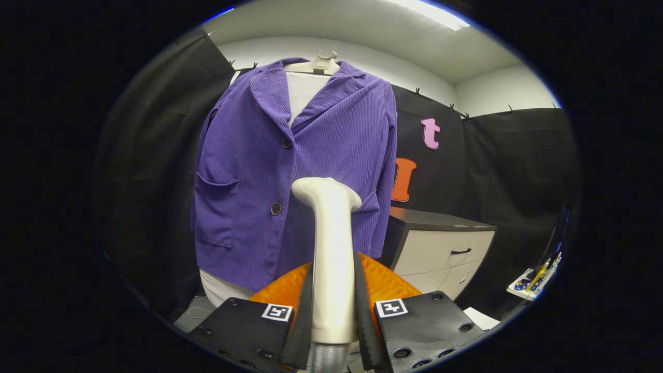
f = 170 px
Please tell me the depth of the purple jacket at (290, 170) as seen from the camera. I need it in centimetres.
27.6
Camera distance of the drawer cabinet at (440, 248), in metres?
0.424
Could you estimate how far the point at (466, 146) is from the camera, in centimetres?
111.6
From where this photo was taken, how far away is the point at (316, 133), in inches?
11.9
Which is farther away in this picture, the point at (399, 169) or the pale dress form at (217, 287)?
point at (399, 169)
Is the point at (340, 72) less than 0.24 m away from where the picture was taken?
Nope.
